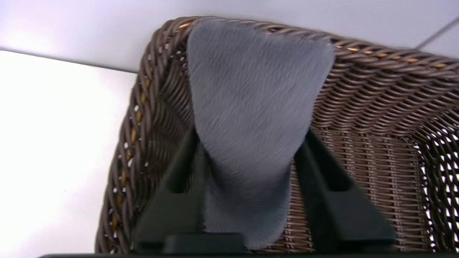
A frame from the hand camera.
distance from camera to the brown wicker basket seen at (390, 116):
21.4 centimeters
